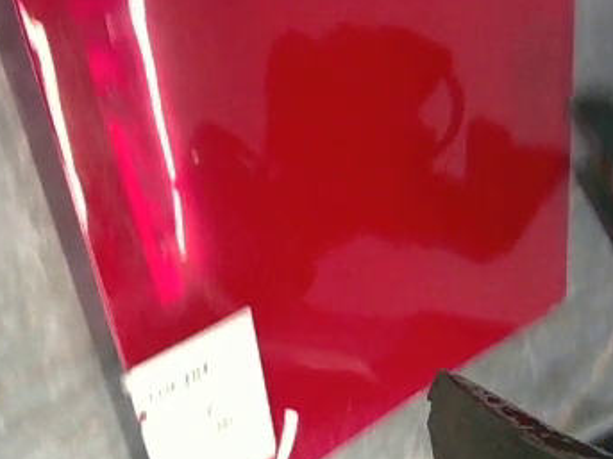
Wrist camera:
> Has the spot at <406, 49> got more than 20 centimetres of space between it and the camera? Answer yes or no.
Yes.
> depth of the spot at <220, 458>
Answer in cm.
29.7 centimetres.
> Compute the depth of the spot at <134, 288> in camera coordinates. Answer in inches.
9.9 inches.
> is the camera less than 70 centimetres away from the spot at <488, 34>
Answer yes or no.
Yes.
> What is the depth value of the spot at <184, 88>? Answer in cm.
24.9 centimetres.
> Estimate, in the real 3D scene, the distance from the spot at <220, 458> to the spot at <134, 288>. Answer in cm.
8.6 centimetres.
